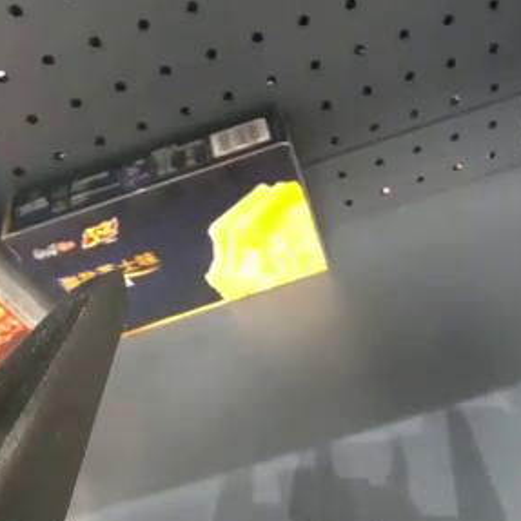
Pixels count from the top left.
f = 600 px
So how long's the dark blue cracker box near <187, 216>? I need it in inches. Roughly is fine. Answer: approx. 6 in
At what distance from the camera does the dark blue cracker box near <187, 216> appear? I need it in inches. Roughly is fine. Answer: approx. 13 in
